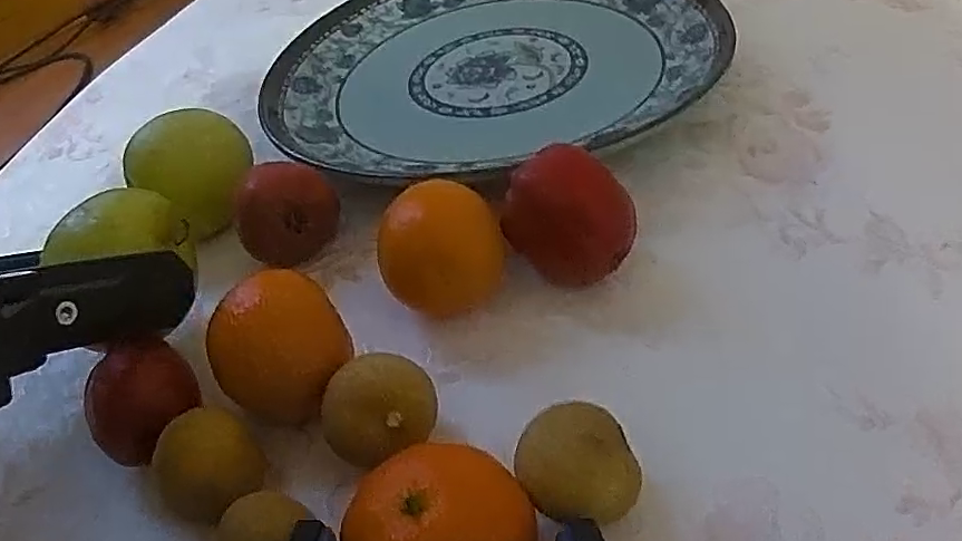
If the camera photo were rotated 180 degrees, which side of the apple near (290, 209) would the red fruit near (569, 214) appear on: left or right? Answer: left
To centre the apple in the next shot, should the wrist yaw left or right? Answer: left
